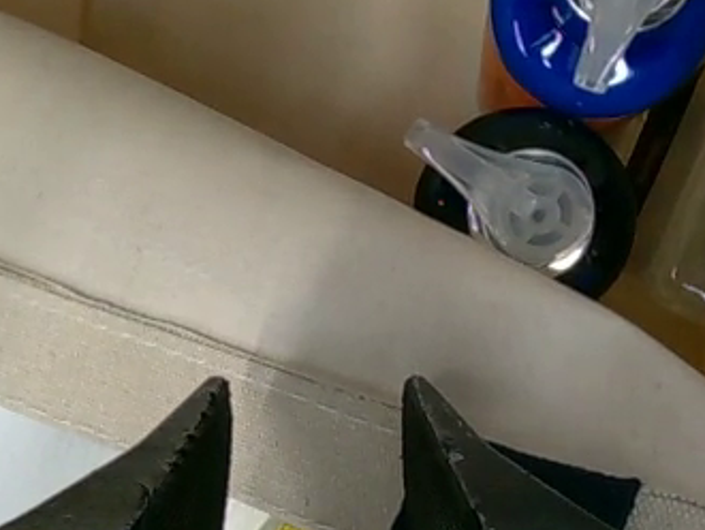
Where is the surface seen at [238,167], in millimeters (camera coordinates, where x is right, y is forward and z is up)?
(-24, 176, 20)

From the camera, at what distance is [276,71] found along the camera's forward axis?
350mm

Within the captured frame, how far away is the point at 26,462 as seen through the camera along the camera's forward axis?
1.220 ft

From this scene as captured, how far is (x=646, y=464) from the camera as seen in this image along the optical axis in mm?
134

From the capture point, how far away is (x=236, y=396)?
0.521 feet

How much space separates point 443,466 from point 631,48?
0.119m

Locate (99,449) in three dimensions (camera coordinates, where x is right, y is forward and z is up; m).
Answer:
(-0.112, 0.366, -0.082)

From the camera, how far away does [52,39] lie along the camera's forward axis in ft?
0.678

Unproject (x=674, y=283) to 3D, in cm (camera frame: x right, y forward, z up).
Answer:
(7.0, 18.3, -0.4)

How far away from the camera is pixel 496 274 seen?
0.158 m

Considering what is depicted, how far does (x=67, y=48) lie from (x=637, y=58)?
13.4cm

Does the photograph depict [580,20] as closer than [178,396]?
No

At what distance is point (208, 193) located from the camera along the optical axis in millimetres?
173

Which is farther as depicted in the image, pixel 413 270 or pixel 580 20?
pixel 580 20

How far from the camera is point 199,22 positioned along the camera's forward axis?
0.349 meters

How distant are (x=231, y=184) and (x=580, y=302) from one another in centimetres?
7.3

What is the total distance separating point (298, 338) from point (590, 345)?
54 millimetres

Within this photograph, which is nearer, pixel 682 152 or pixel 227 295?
pixel 227 295

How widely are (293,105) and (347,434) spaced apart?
22.2cm

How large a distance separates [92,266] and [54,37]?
0.072 m

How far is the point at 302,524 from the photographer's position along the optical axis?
14.9cm
